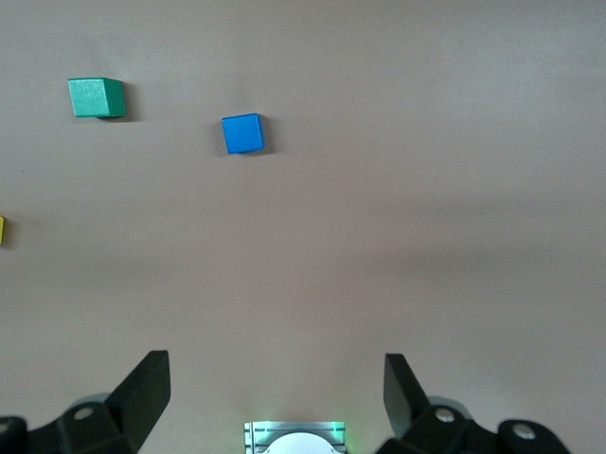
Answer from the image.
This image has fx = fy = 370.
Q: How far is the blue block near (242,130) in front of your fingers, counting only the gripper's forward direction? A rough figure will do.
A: around 36 centimeters
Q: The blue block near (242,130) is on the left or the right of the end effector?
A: left
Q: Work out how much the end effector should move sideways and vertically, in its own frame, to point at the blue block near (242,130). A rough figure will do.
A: 7 centimeters to the left; 15 centimeters up
